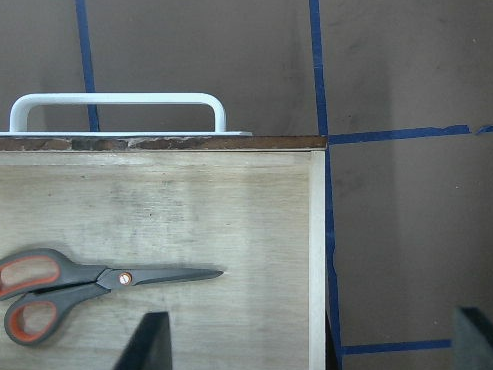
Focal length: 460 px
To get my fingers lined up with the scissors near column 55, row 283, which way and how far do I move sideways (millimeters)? Left: 194 mm.
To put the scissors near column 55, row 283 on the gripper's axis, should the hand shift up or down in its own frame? Down.
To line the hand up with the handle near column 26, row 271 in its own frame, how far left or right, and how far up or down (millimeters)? Left: 220 mm and down: 65 mm.
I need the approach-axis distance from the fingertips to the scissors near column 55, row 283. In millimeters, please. About 217 mm.
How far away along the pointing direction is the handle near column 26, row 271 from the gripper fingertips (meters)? About 0.222 m.
